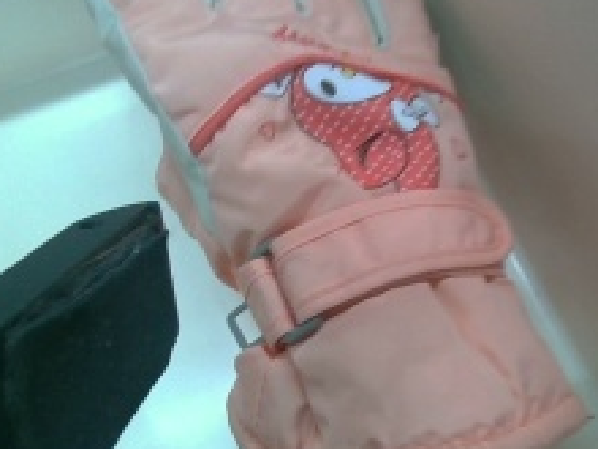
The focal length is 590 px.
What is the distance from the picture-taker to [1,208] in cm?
27.4

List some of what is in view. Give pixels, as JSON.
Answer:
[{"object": "pink glove", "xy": [360, 254]}]

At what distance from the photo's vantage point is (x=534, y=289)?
0.23 metres

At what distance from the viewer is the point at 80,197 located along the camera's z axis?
272 mm

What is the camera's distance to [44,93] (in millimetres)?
293

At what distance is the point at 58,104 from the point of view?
0.29m

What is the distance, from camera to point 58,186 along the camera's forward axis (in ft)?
0.90
